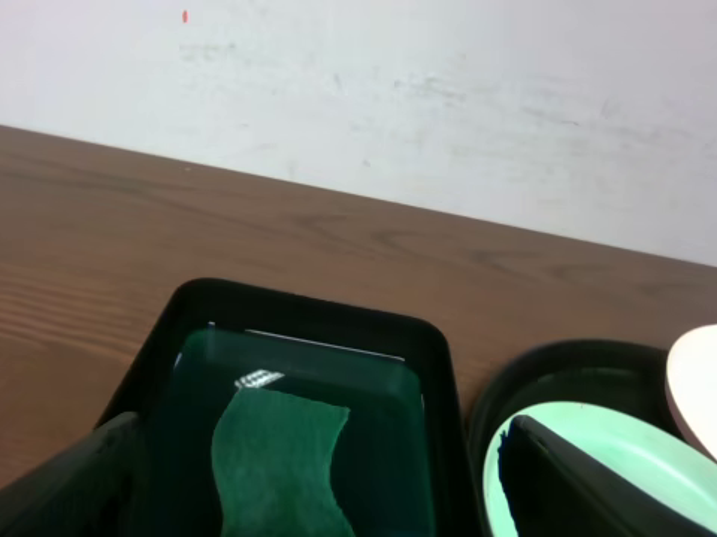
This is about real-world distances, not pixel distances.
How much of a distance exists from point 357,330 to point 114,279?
0.20 metres

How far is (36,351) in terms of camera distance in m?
0.30

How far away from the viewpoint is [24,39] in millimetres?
514

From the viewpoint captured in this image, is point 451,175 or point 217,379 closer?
point 217,379

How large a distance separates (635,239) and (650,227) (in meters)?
0.02

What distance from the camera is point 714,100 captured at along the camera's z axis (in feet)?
1.82

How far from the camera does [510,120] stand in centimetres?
56.2

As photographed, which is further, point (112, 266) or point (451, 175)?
point (451, 175)

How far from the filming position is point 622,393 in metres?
0.39

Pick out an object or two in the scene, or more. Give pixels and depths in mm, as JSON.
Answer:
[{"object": "pale wall", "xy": [444, 90], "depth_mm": 544}]

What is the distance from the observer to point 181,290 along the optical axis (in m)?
0.32

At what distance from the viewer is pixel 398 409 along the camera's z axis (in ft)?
1.07

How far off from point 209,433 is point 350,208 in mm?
354

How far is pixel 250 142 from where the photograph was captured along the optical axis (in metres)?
0.58

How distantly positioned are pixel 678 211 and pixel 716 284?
3.91 inches

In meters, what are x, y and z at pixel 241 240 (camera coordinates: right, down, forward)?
(-0.115, -0.027, 0.466)

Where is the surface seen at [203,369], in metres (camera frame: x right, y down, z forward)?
(-0.103, 0.067, 0.316)

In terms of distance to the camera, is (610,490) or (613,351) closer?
(610,490)
